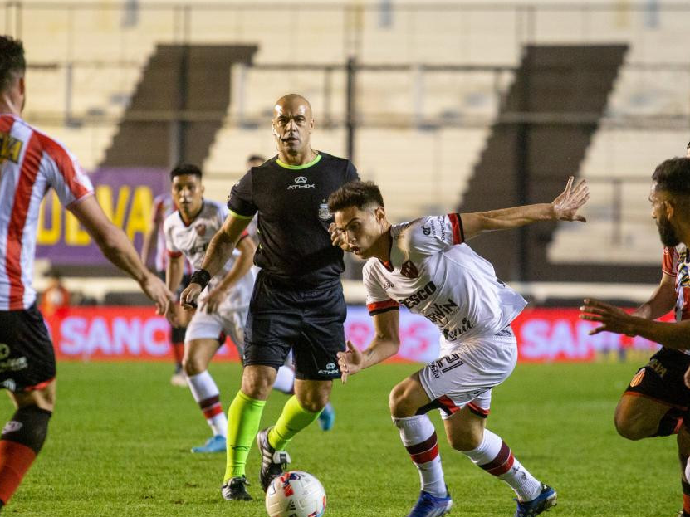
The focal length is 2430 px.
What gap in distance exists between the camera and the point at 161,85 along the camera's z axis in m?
48.6

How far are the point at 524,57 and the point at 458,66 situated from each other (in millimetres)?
1711

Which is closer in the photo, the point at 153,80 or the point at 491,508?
the point at 491,508

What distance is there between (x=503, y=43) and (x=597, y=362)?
338 inches

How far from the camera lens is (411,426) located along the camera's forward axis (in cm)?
1249

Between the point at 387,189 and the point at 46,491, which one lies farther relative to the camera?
the point at 387,189

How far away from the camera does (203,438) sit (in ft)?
68.1

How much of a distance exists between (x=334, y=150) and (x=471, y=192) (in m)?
2.80

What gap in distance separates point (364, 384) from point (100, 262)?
43.1ft

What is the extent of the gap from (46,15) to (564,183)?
11.0 meters

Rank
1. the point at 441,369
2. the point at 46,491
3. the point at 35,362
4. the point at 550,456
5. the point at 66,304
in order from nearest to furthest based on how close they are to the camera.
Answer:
the point at 35,362
the point at 441,369
the point at 46,491
the point at 550,456
the point at 66,304

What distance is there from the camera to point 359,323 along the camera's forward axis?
40061 mm

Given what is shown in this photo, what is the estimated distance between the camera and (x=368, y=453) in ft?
62.6

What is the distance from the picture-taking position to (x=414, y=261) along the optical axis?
12.1 meters

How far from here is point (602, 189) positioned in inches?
1853

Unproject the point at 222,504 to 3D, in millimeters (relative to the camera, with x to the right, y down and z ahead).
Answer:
(-699, 1413, 13906)

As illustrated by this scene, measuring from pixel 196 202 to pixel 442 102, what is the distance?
96.3 ft

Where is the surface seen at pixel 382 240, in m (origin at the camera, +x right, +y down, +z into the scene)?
(0.19, -0.09, 12.12)

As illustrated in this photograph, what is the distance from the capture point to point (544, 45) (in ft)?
154

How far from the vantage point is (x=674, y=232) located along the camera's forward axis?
35.0 feet

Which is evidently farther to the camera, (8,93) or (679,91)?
(679,91)

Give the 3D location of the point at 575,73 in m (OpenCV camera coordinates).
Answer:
(4.49, -3.60, 47.26)

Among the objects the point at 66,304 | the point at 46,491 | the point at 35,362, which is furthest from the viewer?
the point at 66,304
